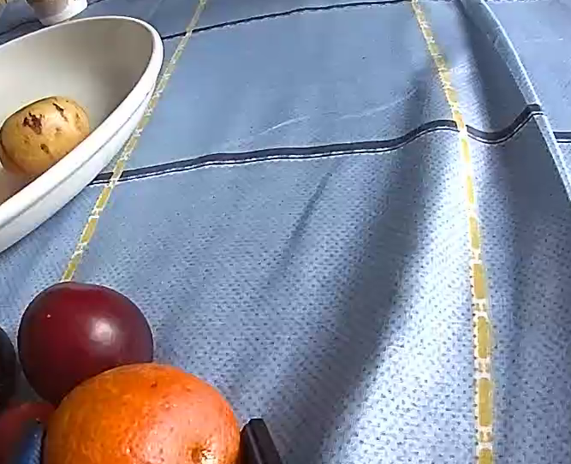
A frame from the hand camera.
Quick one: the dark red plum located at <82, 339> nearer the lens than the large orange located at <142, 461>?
No
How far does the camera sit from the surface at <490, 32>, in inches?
About 10.4 in
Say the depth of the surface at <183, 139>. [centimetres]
About 24.5 cm
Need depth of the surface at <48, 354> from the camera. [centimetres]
About 12.9 cm
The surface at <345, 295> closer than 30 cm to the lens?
Yes
